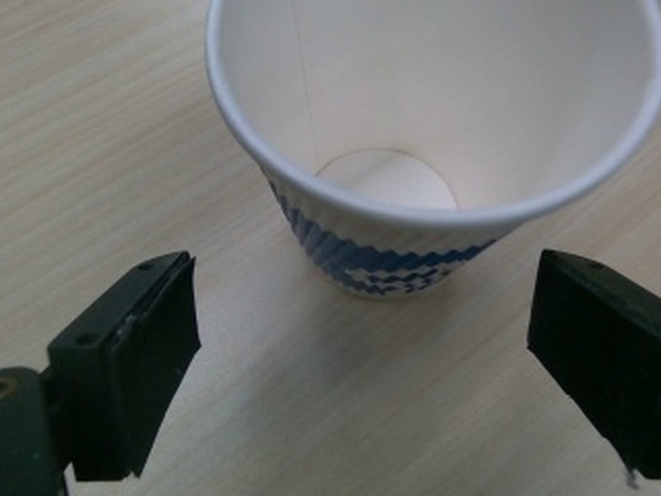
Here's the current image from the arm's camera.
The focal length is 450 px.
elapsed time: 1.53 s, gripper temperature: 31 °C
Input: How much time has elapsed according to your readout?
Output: The elapsed time is 1.53 s.
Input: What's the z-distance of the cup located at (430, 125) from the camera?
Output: 15.7 cm.
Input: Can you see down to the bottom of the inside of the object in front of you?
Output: Yes, you can.
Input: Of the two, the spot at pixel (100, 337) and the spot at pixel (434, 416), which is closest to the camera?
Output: The spot at pixel (100, 337).
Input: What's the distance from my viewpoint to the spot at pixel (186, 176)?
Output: 17.0 cm.
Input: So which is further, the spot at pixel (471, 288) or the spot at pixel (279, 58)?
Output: The spot at pixel (471, 288).
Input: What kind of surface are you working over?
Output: A light wood-grain surface.
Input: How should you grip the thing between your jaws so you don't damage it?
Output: Gently, so its thin sides don't crush.
